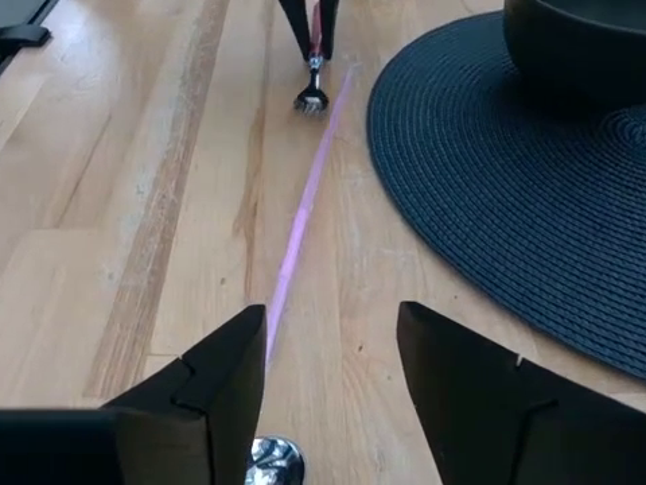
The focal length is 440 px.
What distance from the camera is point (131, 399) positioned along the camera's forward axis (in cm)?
5.8

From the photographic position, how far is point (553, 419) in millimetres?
56

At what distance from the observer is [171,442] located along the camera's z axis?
0.044m

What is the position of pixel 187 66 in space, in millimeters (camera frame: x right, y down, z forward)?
(-116, -149, 361)

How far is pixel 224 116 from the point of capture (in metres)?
0.321

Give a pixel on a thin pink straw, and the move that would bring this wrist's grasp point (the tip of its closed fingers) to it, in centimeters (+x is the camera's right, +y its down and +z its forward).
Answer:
[295,241], offset (-1.8, -1.9, 14.3)

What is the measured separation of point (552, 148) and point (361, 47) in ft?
0.588

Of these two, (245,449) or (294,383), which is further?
(294,383)

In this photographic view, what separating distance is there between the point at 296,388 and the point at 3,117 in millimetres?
307

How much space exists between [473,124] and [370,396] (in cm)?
21.2

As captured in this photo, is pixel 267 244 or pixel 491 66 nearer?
pixel 267 244

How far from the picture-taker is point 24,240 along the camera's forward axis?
0.244 m

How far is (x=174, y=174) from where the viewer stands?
0.925 feet

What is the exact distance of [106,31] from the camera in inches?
15.53

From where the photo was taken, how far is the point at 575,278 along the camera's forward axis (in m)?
0.241

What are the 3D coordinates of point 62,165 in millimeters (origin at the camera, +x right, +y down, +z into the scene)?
(-180, -53, 284)

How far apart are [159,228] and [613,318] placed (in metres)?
0.247

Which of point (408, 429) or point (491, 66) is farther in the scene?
point (491, 66)
